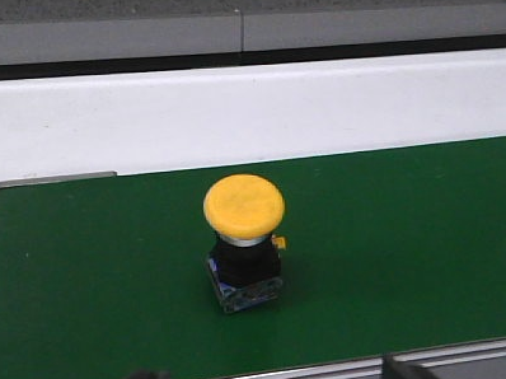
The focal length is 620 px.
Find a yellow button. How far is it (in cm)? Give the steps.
Position in the image: (242, 202)
Edge pixels: (204, 206), (284, 206)
Apparent size = 284 − 204 = 80 px
Physical size ≈ 3.7 cm
Distance from the camera = focal length × physical size ÷ apparent size = 620 × 3.7 ÷ 80 = 28.7 cm
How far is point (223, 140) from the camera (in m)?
0.513
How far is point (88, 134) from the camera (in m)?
0.510
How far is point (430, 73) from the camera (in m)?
0.569
